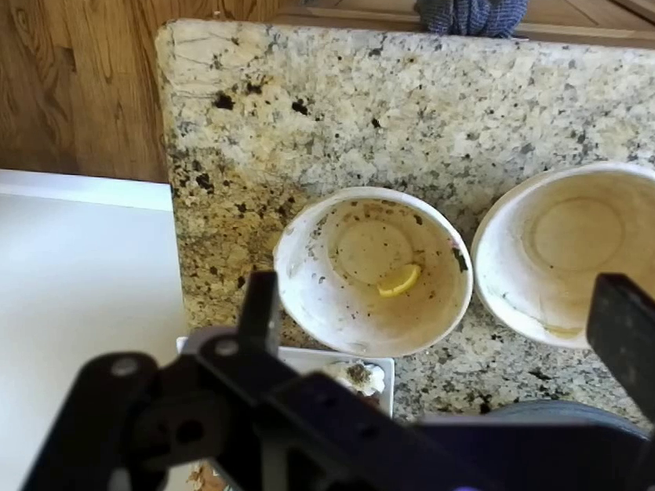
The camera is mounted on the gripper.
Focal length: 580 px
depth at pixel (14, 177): 1750 millimetres
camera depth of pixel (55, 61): 1577 millimetres
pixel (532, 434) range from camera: 93 millimetres
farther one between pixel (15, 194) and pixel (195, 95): Pixel (15, 194)
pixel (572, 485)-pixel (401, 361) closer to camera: Pixel (572, 485)
